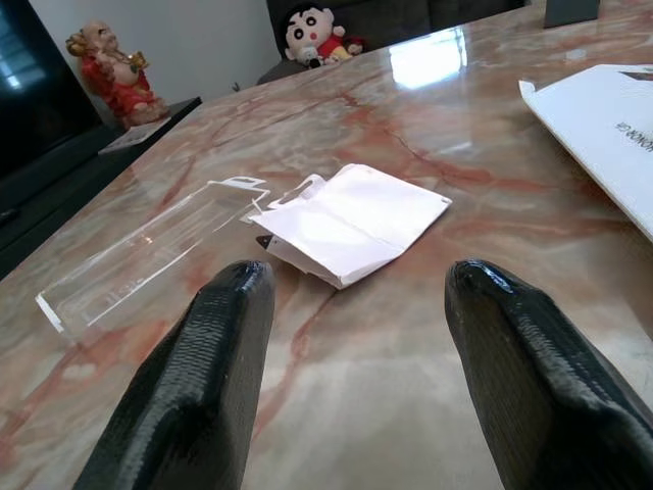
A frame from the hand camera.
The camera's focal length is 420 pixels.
closer to camera (the spot at (392, 476) vs the spot at (510, 231))	the spot at (392, 476)
closer to camera (the spot at (277, 265) vs the spot at (534, 289))	the spot at (534, 289)
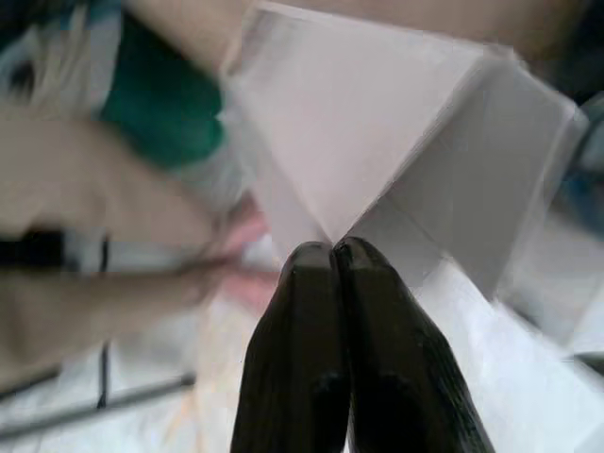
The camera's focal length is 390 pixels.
closer to camera (the spot at (54, 176) vs the spot at (560, 413))	the spot at (54, 176)
closer to camera (the spot at (201, 298) vs the spot at (555, 323))	the spot at (555, 323)
